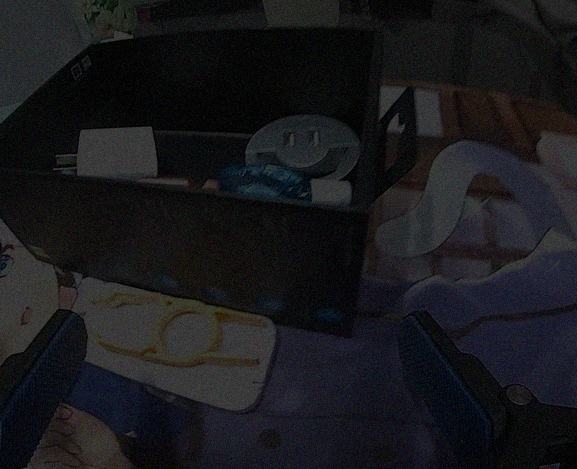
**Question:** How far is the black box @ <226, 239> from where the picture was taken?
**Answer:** roughly 11.1 cm

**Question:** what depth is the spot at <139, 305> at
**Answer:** roughly 14.9 cm

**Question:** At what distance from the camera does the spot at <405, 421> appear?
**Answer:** roughly 12.2 cm

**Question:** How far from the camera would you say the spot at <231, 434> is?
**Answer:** roughly 12.4 cm

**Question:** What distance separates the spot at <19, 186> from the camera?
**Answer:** roughly 12.1 cm

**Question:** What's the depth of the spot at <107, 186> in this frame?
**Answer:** roughly 10.5 cm

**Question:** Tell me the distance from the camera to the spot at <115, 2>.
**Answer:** roughly 34.7 cm

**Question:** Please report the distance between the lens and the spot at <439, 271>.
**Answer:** roughly 16.0 cm

